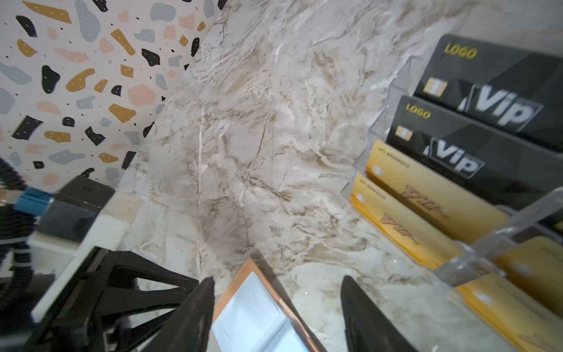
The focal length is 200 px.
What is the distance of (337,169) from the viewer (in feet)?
0.779

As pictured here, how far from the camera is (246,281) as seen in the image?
0.250m

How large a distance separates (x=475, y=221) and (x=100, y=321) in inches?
10.49

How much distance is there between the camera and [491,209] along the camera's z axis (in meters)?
0.115

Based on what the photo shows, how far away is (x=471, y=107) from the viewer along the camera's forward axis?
117 mm

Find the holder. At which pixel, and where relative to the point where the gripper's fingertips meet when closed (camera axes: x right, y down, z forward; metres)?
(253, 311), offset (-0.030, 0.102, 0.142)

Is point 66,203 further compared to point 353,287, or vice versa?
point 66,203

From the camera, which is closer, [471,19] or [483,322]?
[483,322]

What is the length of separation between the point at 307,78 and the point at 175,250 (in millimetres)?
339

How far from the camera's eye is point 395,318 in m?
0.175

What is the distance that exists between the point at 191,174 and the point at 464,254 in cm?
37.8

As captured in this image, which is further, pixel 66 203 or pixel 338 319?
pixel 338 319

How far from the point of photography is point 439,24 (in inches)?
8.92

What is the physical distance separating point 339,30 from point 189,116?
325mm

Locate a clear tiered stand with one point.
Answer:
(517, 225)

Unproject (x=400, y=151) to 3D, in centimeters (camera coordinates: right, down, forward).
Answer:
(9.8, -1.8, 15.8)

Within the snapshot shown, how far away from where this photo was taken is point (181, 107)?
1.501 feet

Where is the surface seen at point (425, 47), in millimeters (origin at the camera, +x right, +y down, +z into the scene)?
(170, -137, 227)

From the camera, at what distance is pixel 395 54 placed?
242mm
